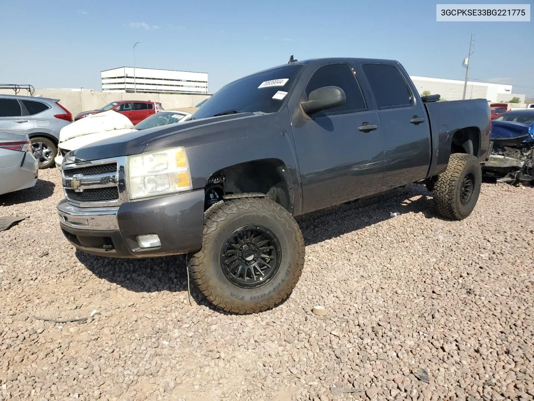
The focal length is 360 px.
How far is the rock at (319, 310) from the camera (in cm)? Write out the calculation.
Opposite edges: (311, 309), (327, 311)
Physical size ≈ 13.1 cm
Size in pixels = sqrt((327 - 311)^2 + (311 - 309)^2) = 16 px
Depth = focal length * physical size / size in pixels = 360 * 13.1 / 16 = 294.8 cm
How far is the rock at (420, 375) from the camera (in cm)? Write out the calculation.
Opposite edges: (411, 371), (429, 376)
Physical size ≈ 10.8 cm
Size in pixels = sqrt((429 - 411)^2 + (376 - 371)^2) = 19 px
Depth = focal length * physical size / size in pixels = 360 * 10.8 / 19 = 204.6 cm
